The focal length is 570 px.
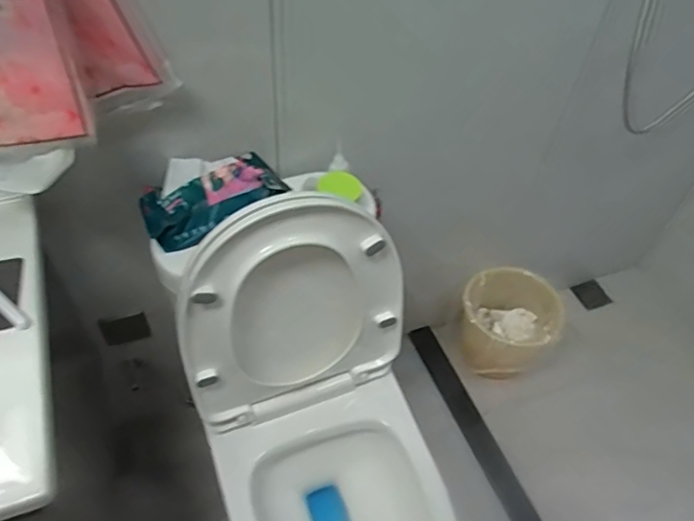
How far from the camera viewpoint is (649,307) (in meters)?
1.693

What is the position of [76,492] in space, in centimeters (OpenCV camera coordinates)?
(-62.3, 53.4, 128.9)

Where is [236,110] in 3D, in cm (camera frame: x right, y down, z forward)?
(-17.2, -23.2, 87.9)

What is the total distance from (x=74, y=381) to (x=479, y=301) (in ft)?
3.353

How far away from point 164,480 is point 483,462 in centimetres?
79.4

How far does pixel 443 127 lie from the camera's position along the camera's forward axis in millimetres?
1114

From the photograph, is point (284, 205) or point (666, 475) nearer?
point (284, 205)

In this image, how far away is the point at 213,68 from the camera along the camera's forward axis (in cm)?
79.2

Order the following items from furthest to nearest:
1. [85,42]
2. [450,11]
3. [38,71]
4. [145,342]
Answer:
[145,342] > [450,11] > [85,42] > [38,71]

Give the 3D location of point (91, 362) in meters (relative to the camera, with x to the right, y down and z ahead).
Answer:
(-0.544, 0.216, 1.194)

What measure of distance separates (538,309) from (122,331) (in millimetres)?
1087

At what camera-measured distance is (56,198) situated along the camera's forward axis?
34.27 inches

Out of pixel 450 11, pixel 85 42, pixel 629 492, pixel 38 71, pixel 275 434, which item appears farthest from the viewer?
pixel 629 492

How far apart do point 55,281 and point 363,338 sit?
0.571 metres

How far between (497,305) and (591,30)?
31.11 inches

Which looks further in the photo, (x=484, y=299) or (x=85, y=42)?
(x=484, y=299)

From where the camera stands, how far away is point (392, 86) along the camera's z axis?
1007mm

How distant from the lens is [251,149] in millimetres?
951

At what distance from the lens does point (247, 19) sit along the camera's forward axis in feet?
2.526

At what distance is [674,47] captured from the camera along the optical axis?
1.232m

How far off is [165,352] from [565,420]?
104.9 centimetres

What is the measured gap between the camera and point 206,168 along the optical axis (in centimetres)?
90.0
